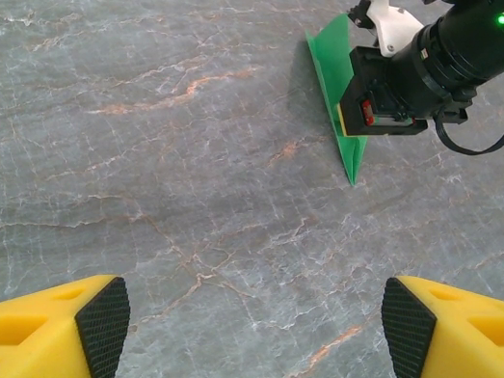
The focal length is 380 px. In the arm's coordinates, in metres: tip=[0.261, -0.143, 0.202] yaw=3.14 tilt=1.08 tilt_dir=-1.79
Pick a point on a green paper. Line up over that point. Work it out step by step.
Green paper: pixel (329, 46)
Where the gripper would land: (152, 360)
Offset right in the image ≈ 0.151 m
Offset up in the image ≈ 0.318 m
Image right, in the arm's axes = (cos(yaw), sin(yaw)) = (cos(3.14), sin(3.14)) = (-1.000, 0.002)
Image up, in the arm's axes = (-sin(yaw), cos(yaw)) = (-0.002, -1.000)
Move = offset right × image right + offset up × image up = 0.151 × (-1.000, 0.002) + 0.318 × (-0.002, -1.000) = (-0.152, -0.318) m
Goal = tip + move = (0.261, -0.143) + (-0.152, -0.318) = (0.109, -0.461) m
Length of the move = √((-0.152)² + (-0.318)²) = 0.352 m
Lined up before the move (within 0.02 m)? 0.352 ≥ 0.02, so no
